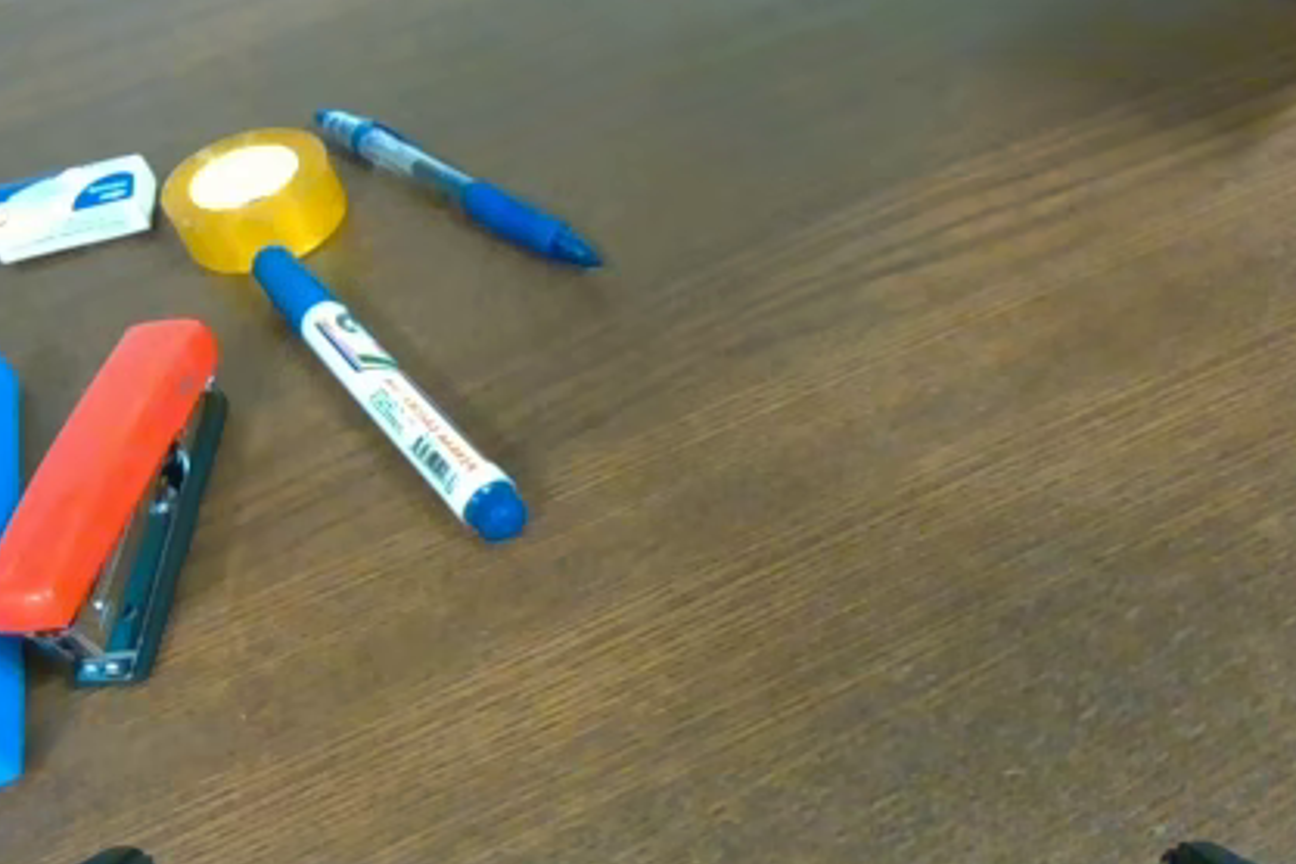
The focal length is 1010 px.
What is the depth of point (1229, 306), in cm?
27.6
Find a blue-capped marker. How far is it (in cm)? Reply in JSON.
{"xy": [473, 489], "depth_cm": 24.9}
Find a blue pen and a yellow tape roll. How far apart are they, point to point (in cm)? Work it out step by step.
Blue pen: pixel (508, 216), depth ≈ 31.7 cm
Yellow tape roll: pixel (253, 194), depth ≈ 32.1 cm
Gap across the image ≈ 8.3 cm
Depth gap = 32.1 − 31.7 = 0.4 cm
Straight-line distance = √(gap across the image² + depth gap²) = √(8.3² + 0.4²) = 8.3 cm
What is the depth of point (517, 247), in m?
0.323
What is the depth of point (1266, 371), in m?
0.261
